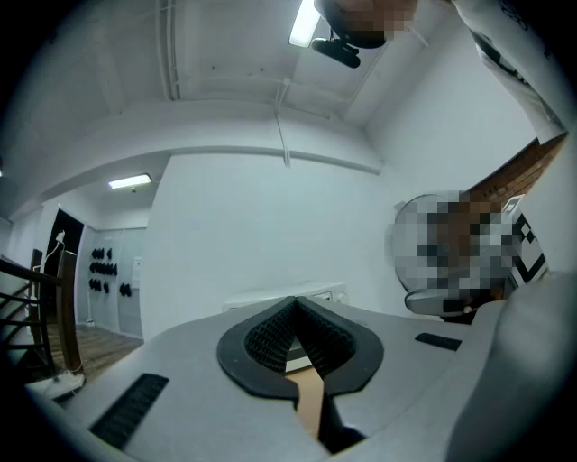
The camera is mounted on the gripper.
**I need the depth offset of the surface at <334, 149> relative to the surface at <392, 264>, please. Tell me briefly.**
0.35 m farther.

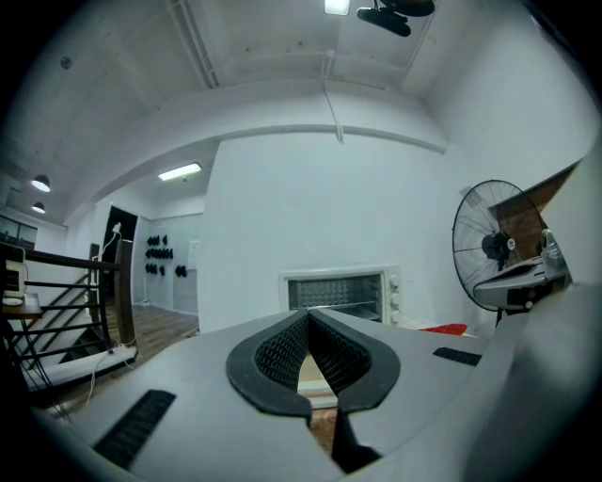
**I need the depth offset of the surface at <334, 153> relative to the surface at <288, 239>, please. Tell me briefly.**
0.13 m farther.

